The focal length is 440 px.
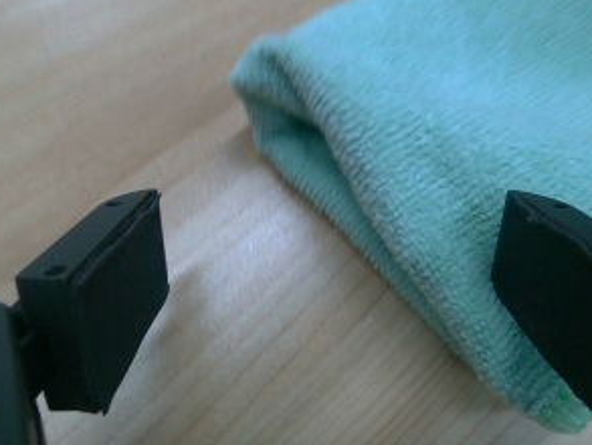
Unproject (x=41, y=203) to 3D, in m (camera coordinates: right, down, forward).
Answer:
(-0.073, -0.005, 0.126)

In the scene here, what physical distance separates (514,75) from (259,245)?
88 mm

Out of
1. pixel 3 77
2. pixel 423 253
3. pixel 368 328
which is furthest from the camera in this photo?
pixel 3 77

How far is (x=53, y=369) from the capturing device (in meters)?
0.070

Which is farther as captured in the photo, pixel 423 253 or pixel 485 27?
pixel 485 27

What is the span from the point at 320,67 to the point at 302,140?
0.026 m

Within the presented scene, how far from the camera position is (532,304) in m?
0.086

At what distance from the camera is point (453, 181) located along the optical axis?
100 millimetres

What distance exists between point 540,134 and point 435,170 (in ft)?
0.103

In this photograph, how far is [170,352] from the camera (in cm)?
11.4

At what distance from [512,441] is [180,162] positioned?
0.120m

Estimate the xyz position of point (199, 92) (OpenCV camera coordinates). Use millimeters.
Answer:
(-32, -43, 144)

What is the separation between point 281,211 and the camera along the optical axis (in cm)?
13.1

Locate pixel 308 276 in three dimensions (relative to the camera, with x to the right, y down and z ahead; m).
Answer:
(0.003, 0.015, 0.124)

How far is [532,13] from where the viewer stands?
129 millimetres

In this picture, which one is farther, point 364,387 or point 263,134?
point 263,134

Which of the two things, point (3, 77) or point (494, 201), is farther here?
point (3, 77)

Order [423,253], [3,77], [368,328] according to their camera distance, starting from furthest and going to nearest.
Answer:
[3,77], [368,328], [423,253]

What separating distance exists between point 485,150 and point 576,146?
0.084 feet

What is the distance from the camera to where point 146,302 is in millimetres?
90

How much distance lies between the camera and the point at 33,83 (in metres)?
0.141

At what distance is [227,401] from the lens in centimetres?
11.1

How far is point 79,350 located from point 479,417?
0.323 feet
